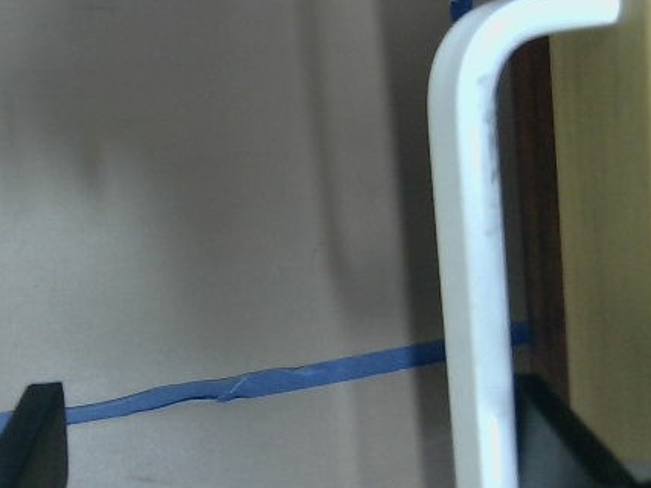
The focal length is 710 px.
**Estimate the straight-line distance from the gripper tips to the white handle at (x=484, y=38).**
Approximately 9.0 centimeters.

